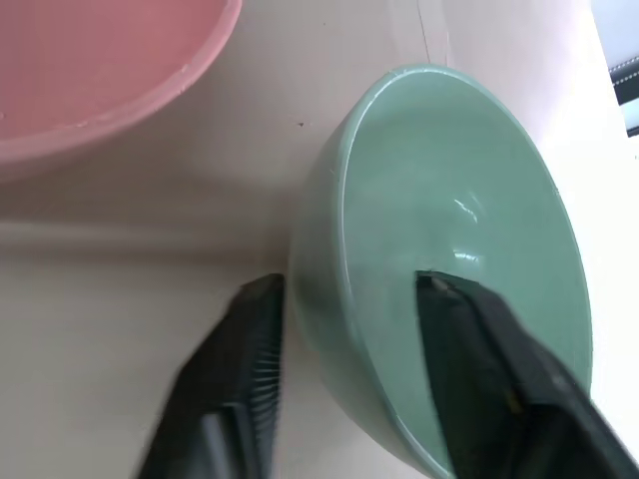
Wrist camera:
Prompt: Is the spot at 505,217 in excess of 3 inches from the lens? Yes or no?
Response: Yes.

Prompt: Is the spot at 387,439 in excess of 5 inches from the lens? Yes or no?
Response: No.

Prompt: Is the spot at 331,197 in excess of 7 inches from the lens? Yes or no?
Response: No.

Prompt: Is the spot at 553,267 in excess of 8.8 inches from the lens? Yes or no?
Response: No.

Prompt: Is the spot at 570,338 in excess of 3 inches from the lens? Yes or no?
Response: Yes.

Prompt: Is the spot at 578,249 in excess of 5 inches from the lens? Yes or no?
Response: Yes.

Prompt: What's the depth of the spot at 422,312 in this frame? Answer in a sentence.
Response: From the lens, the spot at 422,312 is about 3.5 inches away.

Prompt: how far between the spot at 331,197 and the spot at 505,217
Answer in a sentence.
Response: distance from the spot at 331,197 to the spot at 505,217 is roughly 4.6 inches

